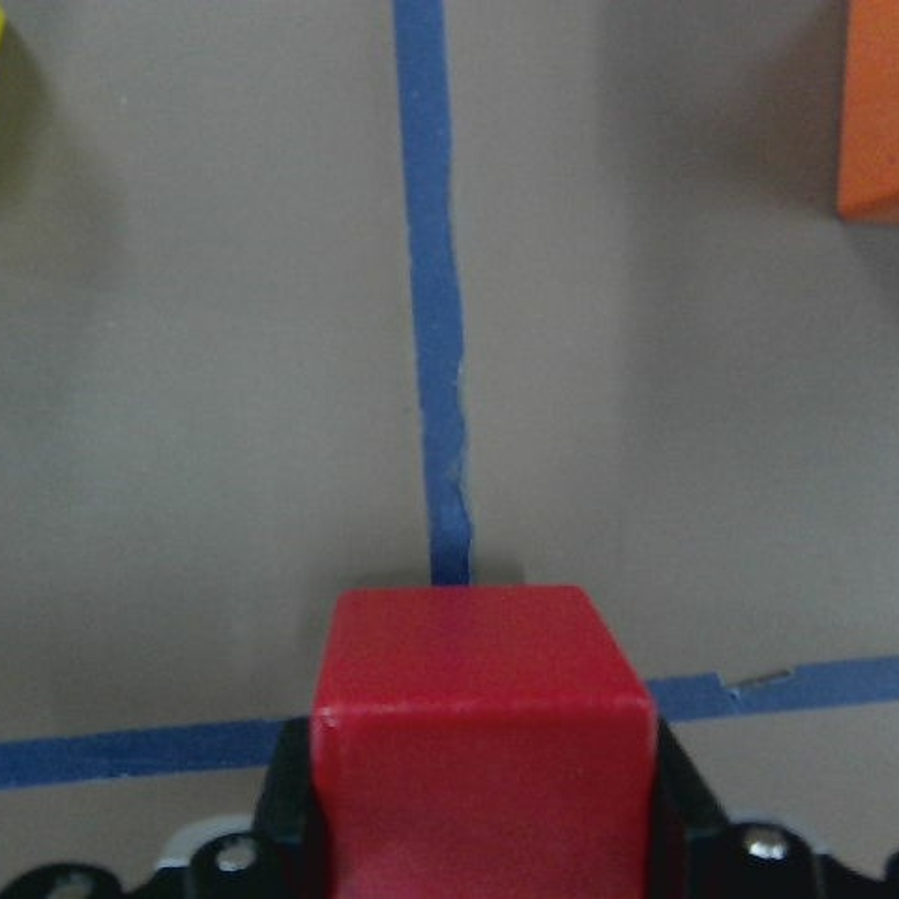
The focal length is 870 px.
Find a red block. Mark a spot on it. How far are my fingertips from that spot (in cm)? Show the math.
Where the fingertips would meet: at (469, 763), depth ≈ 16.0 cm
Red block: at (484, 722), depth ≈ 12.5 cm
Forward = object depth - fingertip depth = 12.5 - 16.0 = -3.5 cm
Right of the fingertips ≈ 0.0 cm
Down from the fingertips ≈ -1.9 cm
Distance = √(forward² + right² + down²) = √((-3.5)² + 0.0² + (-1.9)²) = 4.0 cm
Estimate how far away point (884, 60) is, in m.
0.163
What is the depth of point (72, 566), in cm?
17.5
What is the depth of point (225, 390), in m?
0.173
